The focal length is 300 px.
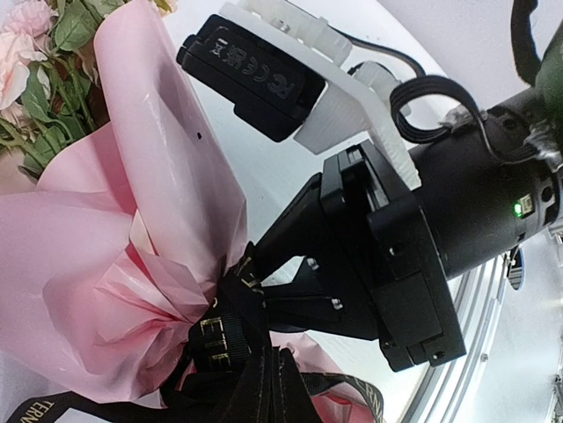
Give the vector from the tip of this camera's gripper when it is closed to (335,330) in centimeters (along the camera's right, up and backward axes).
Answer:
(2.5, 0.1, -2.1)

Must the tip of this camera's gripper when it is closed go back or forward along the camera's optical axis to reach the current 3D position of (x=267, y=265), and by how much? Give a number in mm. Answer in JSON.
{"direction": "forward", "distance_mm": 23}

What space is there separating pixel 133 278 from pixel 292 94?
94 millimetres

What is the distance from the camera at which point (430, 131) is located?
10.2 centimetres

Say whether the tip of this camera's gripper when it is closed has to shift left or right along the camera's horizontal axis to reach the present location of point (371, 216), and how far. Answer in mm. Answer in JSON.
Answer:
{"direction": "right", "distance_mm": 25}

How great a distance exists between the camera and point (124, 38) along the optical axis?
99mm

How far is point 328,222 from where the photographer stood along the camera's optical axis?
0.311ft

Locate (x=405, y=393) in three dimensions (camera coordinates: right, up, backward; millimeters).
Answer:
(130, -184, -236)

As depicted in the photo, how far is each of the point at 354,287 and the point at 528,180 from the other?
0.074 meters

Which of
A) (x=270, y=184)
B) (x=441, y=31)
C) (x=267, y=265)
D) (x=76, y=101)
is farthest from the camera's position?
(x=441, y=31)

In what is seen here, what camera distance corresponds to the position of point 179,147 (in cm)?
11.9

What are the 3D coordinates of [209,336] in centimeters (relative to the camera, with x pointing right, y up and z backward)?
(-2.5, -5.0, -10.7)

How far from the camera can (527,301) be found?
373 millimetres

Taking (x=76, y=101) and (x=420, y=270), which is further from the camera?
(x=76, y=101)

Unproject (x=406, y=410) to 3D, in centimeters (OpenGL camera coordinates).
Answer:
(13.2, -20.3, -23.0)

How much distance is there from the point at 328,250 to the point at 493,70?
1.952 ft

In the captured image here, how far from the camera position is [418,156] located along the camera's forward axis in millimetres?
102

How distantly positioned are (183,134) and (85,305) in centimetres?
8.2

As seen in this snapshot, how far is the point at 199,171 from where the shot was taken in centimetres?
12.8

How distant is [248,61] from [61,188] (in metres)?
0.111

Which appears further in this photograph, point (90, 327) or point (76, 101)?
point (76, 101)

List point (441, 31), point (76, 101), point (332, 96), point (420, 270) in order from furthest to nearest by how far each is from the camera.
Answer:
point (441, 31) → point (76, 101) → point (332, 96) → point (420, 270)

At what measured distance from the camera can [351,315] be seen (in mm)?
107

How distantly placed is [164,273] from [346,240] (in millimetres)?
75

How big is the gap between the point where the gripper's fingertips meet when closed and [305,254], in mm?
38

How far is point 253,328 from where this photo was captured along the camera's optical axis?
4.10 inches
